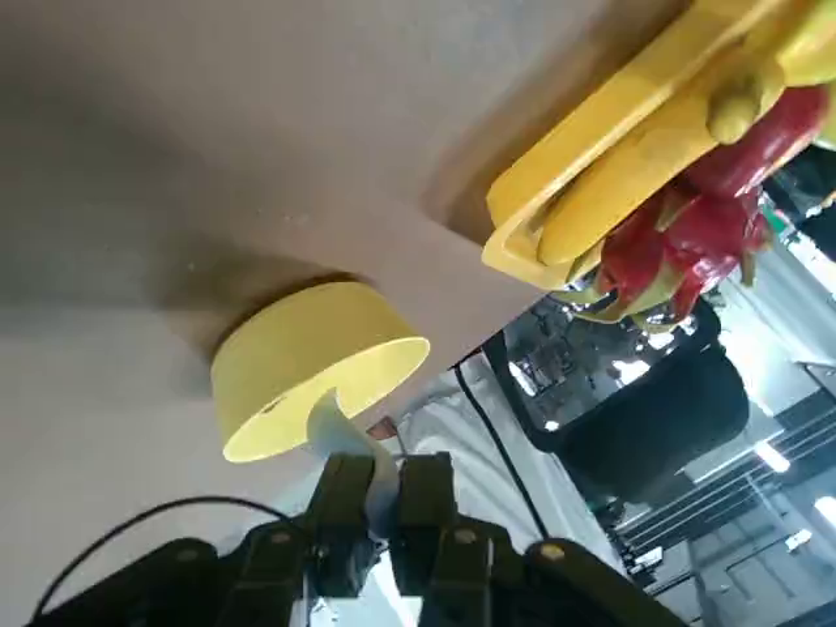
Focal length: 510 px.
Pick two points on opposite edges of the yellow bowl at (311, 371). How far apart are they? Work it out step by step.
Real span ≈ 9.7 cm
Edges: (217, 413), (398, 313)
Span in the image = √((398 − 217)² + (413 − 313)²) = 207 px
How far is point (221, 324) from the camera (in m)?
0.230
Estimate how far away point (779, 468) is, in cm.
533.2
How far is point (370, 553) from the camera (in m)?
0.115
